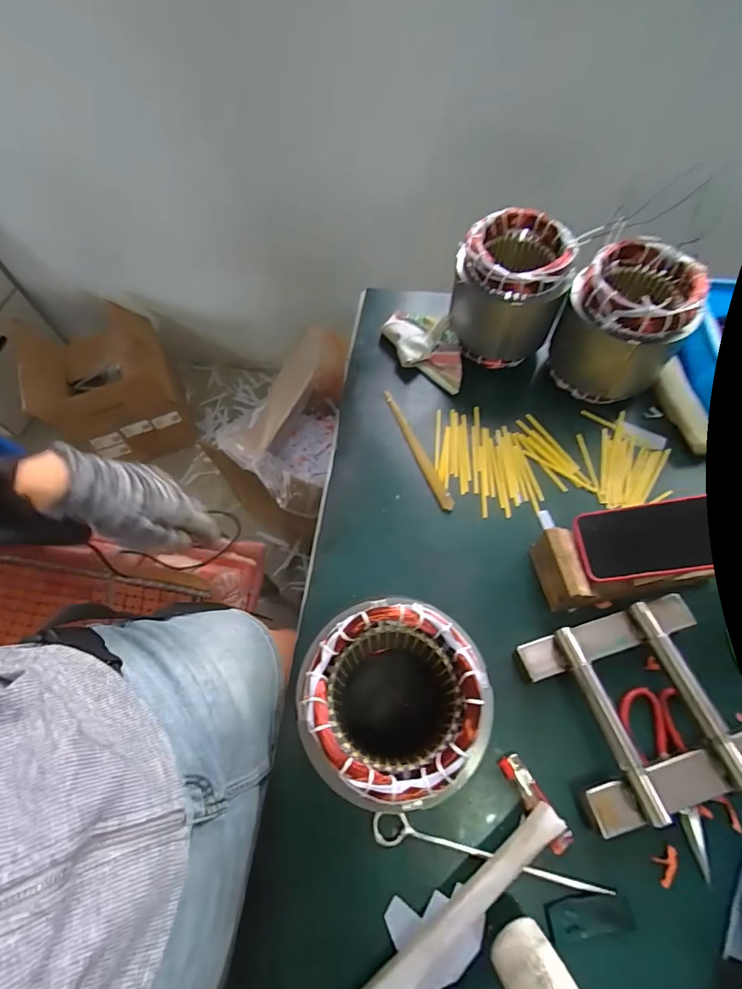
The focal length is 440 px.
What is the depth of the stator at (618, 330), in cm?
61.7
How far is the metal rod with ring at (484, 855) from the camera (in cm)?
42.3
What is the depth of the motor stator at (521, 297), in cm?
65.0
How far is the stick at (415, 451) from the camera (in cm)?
62.6
